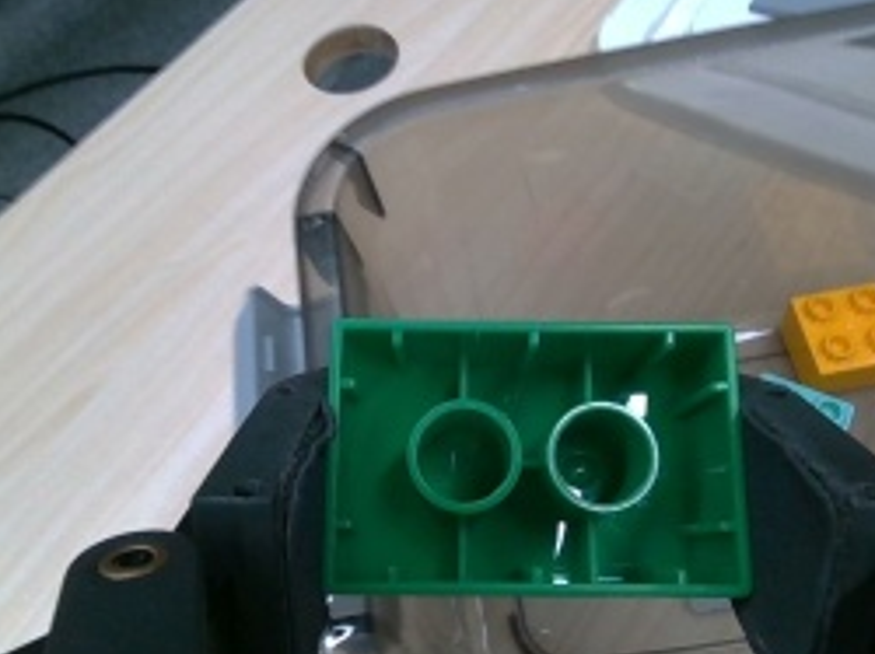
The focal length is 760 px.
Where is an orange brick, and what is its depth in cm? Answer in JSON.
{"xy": [841, 330], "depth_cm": 26.4}
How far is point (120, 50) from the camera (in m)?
1.35
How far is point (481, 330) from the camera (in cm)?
9.3
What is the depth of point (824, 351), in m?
0.26
